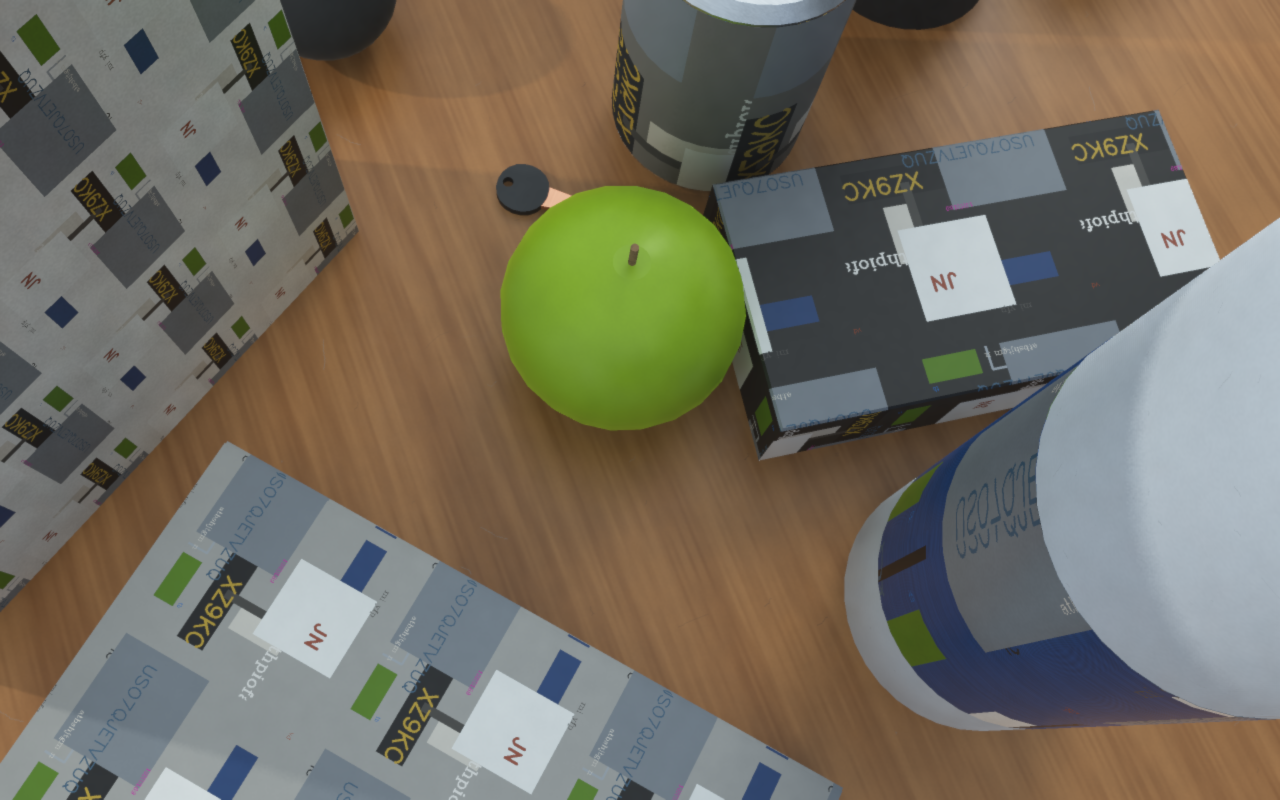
The camera's distance to the key at pixel <526, 190> comes out to 41 cm.
The photo places the box at pixel <949, 274> at a depth of 38 cm.
Between the surface at <1191, 597> and the surface at <575, 797>, the one more in the foreground is the surface at <1191, 597>.
